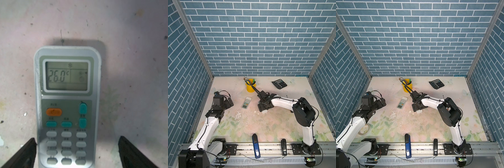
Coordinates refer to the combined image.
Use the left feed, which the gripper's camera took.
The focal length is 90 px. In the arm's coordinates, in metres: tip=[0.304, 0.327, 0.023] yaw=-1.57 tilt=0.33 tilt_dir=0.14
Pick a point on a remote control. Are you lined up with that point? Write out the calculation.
Remote control: at (67, 102)
Spot straight below the gripper: (75, 142)
Error right in the picture ~ -0.006 m
Error up in the picture ~ 0.040 m
Picture right, in the arm's axes = (cos(yaw), sin(yaw)) = (cos(-1.57), sin(-1.57)) = (0.001, -1.000)
Picture up, in the arm's axes = (-sin(yaw), cos(yaw)) = (1.000, 0.001)
Move = error right * picture right + error up * picture up = -0.006 * (0.001, -1.000) + 0.040 * (1.000, 0.001) = (0.040, 0.006) m
Target = tip + move = (0.304, 0.327) + (0.040, 0.006) = (0.344, 0.333) m
Distance to move = sqrt(0.040**2 + 0.006**2) = 0.040 m
Lined up (within 0.02 m)? 0.040 >= 0.02, so no
